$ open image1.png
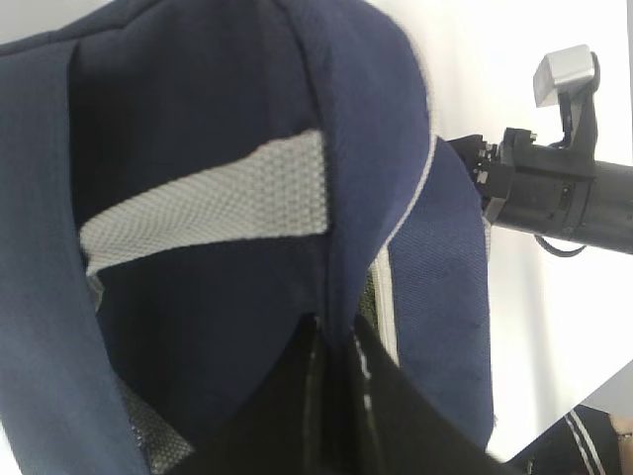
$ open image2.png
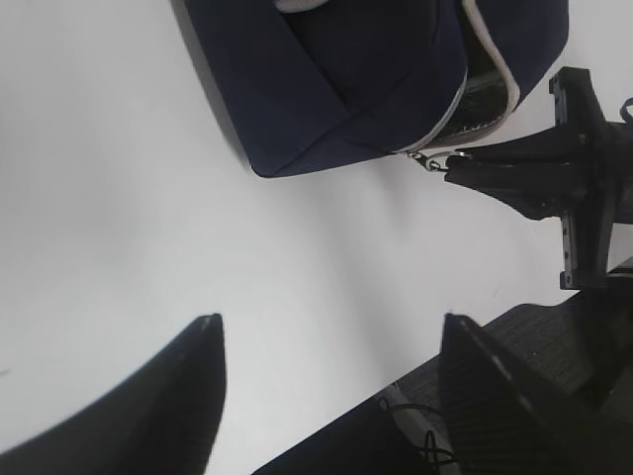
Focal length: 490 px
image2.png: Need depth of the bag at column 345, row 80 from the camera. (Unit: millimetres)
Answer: 286 millimeters, roughly.
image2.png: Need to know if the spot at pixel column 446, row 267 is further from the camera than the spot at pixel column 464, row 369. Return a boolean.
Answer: True
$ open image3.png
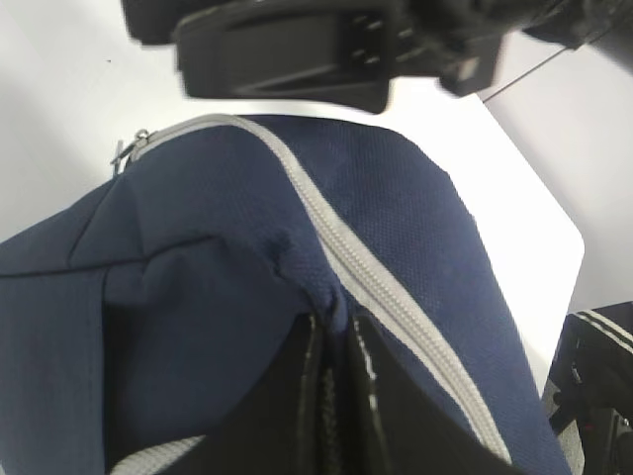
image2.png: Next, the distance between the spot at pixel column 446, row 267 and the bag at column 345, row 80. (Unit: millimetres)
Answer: It comes to 253 millimeters.
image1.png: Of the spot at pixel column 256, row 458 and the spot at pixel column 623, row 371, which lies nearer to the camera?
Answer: The spot at pixel column 256, row 458, it seems.
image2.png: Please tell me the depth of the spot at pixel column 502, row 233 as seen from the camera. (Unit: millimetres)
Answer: Depth: 503 millimeters.
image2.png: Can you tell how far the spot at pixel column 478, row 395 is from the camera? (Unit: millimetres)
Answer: Roughly 94 millimeters from the viewpoint.
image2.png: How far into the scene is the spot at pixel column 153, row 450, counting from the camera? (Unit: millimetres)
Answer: 76 millimeters, roughly.
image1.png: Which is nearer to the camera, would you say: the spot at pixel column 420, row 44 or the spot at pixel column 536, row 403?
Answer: Going with the spot at pixel column 420, row 44.
